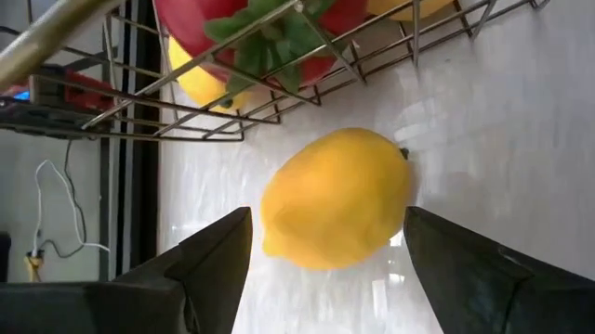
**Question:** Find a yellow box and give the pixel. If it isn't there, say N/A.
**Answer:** N/A

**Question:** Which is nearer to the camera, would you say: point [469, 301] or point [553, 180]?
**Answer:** point [469, 301]

